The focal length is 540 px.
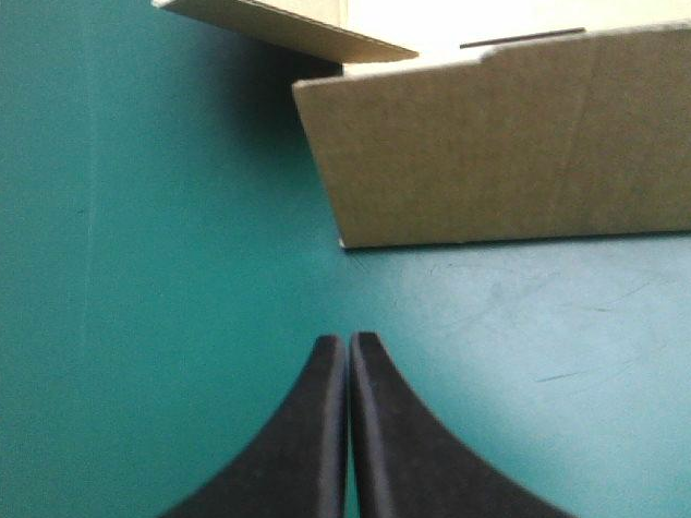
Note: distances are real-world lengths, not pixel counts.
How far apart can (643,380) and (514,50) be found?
0.147 m

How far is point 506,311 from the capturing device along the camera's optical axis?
23.5 cm

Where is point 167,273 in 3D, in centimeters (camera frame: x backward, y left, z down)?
(-27.3, 9.0, 0.7)

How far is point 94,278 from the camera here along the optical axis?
281 millimetres

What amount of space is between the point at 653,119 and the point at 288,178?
162 mm

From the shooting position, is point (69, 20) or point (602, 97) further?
point (69, 20)

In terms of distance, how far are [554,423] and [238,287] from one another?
151mm

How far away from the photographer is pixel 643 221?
21.7 cm

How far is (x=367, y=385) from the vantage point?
9.4 cm

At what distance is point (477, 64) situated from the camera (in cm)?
14.7

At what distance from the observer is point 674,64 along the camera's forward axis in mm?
145

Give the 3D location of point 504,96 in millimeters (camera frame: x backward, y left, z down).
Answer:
(-157, -46, -48)

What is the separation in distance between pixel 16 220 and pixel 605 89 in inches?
11.62

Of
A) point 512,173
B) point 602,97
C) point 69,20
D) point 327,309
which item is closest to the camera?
point 602,97

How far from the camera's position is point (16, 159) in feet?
1.013

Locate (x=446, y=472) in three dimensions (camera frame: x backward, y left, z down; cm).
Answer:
(-6.9, -1.2, 2.6)

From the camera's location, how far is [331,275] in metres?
0.254

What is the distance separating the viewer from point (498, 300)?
23.6 cm

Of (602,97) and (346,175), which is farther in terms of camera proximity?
(346,175)

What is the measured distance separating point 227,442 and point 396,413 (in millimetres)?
183

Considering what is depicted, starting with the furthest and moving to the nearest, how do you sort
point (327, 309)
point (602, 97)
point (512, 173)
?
point (327, 309) > point (512, 173) > point (602, 97)

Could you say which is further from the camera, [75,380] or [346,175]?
[75,380]
